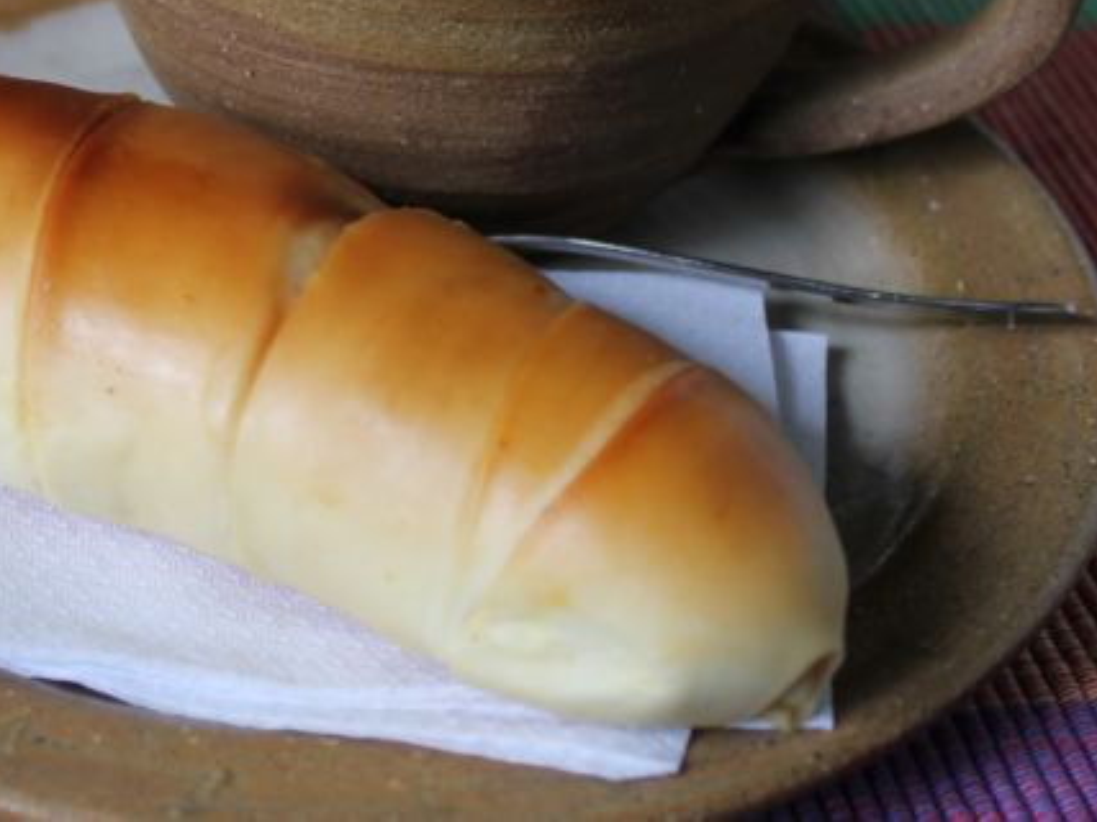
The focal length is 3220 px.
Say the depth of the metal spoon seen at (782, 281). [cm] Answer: 44.6cm.
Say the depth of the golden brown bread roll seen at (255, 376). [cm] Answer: 37.8cm.
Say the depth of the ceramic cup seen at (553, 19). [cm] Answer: 41.5cm.
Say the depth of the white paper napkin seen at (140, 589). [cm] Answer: 39.0cm.
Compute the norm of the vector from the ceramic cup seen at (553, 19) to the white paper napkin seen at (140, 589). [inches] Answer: 3.6in.
